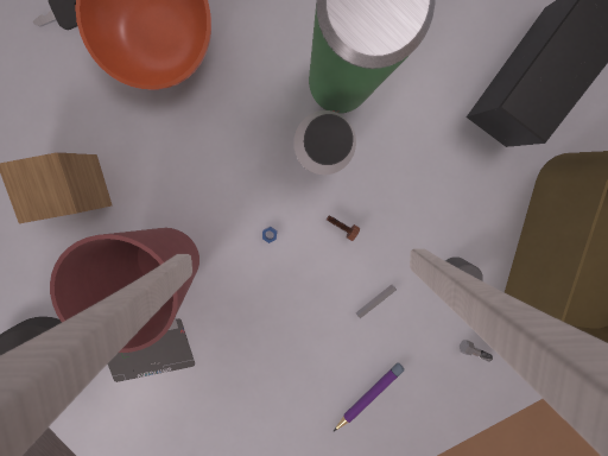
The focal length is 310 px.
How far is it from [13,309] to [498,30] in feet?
1.67

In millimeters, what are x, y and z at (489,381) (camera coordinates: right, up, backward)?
(194, -161, -325)

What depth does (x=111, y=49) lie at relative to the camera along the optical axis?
24.7 cm

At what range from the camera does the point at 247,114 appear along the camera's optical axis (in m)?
0.27

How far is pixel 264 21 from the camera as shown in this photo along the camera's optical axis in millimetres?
256

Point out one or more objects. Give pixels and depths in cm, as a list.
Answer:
- bottle [324,143]: 18.9 cm
- cup [116,268]: 26.4 cm
- can [362,46]: 13.8 cm
- bowl [146,38]: 25.4 cm
- nut [270,229]: 28.3 cm
- cube [55,185]: 23.5 cm

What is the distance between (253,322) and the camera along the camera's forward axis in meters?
0.31

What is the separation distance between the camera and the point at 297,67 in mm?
263

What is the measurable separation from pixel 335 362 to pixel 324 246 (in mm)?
124

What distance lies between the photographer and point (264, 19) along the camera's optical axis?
0.840ft

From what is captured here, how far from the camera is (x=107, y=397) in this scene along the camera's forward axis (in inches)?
12.71

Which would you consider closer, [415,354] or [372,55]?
[372,55]

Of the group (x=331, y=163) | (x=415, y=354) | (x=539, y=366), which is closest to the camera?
(x=539, y=366)

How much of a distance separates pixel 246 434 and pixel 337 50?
366mm

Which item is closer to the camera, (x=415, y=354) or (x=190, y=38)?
(x=190, y=38)

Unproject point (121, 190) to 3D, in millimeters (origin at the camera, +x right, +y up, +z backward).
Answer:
(-165, 34, -282)

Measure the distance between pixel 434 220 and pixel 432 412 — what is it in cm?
20.8

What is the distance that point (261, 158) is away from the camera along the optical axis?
0.911ft
